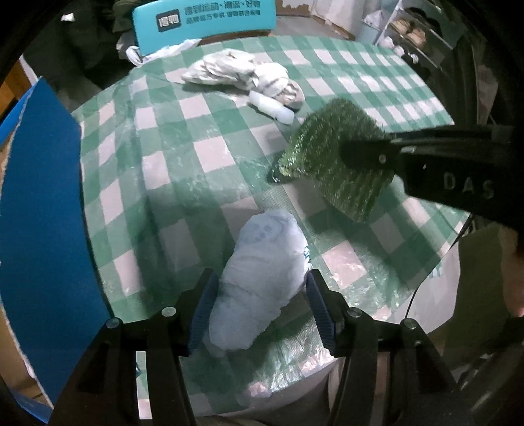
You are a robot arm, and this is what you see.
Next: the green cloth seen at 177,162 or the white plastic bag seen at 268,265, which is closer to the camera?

The white plastic bag sits closer.

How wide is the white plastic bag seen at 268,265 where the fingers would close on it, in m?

0.042 m wide.

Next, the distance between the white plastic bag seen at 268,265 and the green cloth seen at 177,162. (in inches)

Around 4.7 in.

